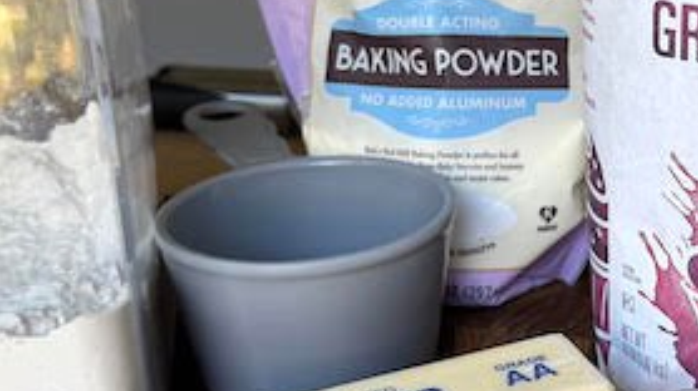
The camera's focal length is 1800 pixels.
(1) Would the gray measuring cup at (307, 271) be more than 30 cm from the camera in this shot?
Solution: Yep
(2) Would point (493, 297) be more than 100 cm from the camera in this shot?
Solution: Nope
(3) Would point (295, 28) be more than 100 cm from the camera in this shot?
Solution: Nope
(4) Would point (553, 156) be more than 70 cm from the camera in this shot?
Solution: Nope
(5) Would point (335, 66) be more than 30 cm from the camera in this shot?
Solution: Yep
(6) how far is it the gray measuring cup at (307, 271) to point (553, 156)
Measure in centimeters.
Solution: Approximately 11.2 cm
